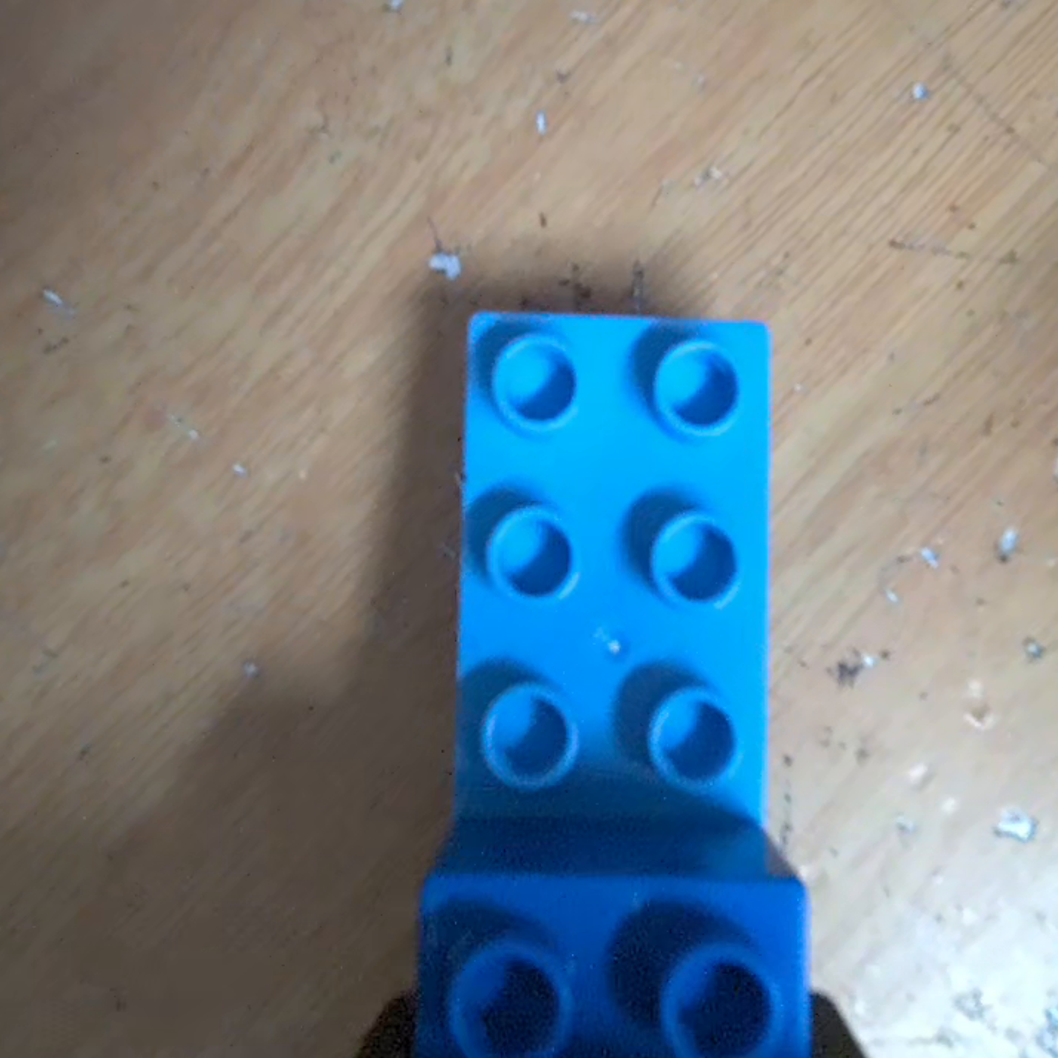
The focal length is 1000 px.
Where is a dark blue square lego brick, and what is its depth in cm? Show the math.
Pixel: (608, 943)
Opposite edges: (419, 957), (806, 960)
Size in the image = √((806 - 419)² + (960 - 957)²) = 387 px
True size ≈ 3.1 cm
Distance from the camera = focal length × true size / size in the image = 1000 × 3.1 / 387 = 8.0 cm
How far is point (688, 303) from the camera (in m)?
0.12
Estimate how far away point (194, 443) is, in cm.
11.5
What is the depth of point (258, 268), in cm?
11.6
